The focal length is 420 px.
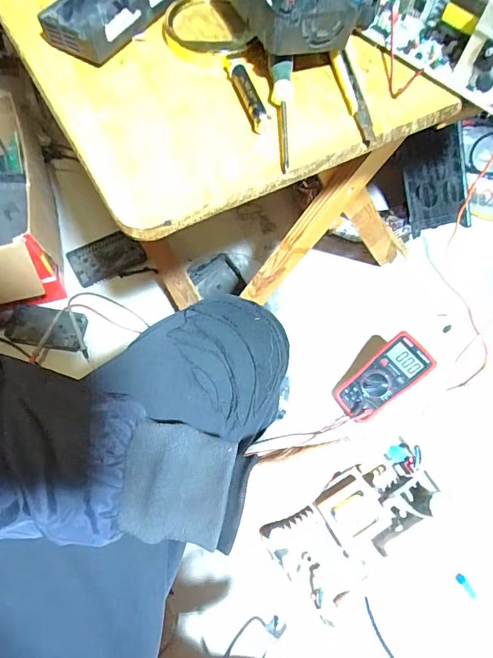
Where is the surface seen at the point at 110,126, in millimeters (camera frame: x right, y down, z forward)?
(-115, -166, 371)

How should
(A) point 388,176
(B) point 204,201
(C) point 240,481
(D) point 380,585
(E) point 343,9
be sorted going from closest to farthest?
(C) point 240,481 < (B) point 204,201 < (E) point 343,9 < (D) point 380,585 < (A) point 388,176

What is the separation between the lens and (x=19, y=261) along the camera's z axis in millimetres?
754

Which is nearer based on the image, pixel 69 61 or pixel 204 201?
pixel 204 201

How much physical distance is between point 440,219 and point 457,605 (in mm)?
791

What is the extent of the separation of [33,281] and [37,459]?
2.044 feet

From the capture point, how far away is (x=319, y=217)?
61.8 cm

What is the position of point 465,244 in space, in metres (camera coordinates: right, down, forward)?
(0.504, -0.184, 0.987)

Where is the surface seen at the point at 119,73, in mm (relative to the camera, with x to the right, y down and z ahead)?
(-113, -221, 395)

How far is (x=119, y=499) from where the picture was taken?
0.852 ft

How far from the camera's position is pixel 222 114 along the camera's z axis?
1.223 ft

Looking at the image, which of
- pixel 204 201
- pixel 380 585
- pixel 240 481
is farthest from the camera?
pixel 380 585

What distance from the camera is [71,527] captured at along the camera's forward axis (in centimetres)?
25.4

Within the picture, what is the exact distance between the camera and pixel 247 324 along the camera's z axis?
36.6 centimetres

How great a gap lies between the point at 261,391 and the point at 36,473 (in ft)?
0.604

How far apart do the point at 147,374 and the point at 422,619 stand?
67.0 centimetres

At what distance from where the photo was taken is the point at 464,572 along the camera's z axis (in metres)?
0.687

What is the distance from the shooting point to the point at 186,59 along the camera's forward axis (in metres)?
0.397

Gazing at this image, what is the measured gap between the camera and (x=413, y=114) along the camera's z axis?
1.263 feet

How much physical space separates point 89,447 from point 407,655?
27.45 inches

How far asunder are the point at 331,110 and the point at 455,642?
2.624 ft

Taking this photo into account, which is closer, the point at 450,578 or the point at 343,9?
the point at 343,9
